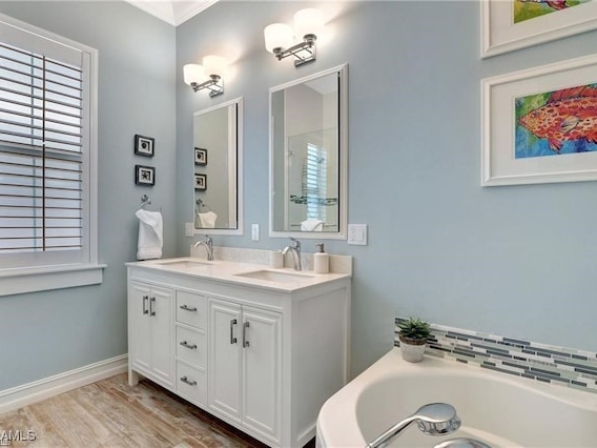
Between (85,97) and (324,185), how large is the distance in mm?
1954

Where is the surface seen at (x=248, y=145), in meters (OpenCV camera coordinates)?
(-0.38, -0.60, 2.47)

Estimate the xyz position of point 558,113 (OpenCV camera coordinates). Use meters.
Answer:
(1.08, -0.46, 1.35)

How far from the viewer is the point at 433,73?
164 centimetres

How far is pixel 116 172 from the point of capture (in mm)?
2648

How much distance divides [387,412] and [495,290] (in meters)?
0.74

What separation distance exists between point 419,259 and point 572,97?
927mm

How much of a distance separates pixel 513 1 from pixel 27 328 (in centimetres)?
337

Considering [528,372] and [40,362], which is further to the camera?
[40,362]

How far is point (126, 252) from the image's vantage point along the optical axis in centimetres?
273

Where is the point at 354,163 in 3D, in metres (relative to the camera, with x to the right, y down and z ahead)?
(0.33, -0.36, 1.92)

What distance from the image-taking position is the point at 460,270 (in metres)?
1.58

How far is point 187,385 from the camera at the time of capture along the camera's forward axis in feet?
6.65

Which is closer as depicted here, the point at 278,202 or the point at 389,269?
the point at 389,269

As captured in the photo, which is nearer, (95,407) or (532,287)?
(532,287)

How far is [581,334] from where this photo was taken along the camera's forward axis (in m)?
1.31

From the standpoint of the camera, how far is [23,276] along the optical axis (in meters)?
2.15

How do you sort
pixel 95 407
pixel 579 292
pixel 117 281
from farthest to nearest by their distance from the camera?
pixel 117 281 → pixel 95 407 → pixel 579 292

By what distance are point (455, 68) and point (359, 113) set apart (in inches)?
20.7

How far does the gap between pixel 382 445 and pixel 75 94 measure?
2.87 metres

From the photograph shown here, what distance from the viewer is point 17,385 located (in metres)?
2.16

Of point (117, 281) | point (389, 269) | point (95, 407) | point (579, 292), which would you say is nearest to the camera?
point (579, 292)

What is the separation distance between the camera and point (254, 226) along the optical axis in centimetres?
244
